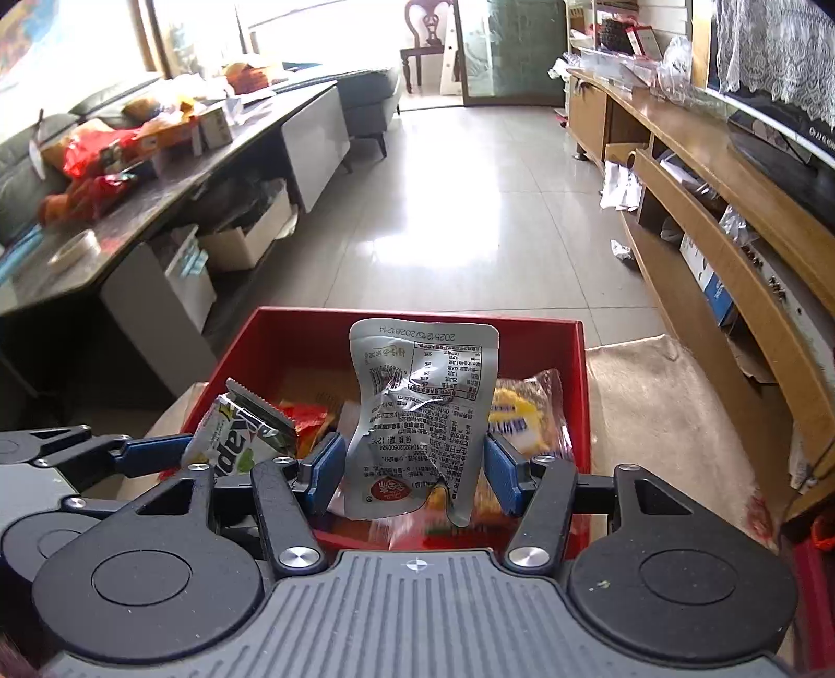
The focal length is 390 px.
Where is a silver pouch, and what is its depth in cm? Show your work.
Position in the image: (422, 411)
Edges: (413, 512), (425, 322)
Size in the image = √((425 − 413)² + (512 − 322)²) = 190 px
Physical size ≈ 7.2 cm
Depth = focal length × physical size / size in the image = 390 × 7.2 / 190 = 14.8 cm
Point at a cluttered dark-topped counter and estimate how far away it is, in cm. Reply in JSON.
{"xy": [130, 208], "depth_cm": 50.2}
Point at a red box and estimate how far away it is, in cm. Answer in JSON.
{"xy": [293, 334], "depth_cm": 34.1}
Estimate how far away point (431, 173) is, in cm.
132.2
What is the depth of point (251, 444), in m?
0.170
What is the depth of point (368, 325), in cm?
15.4
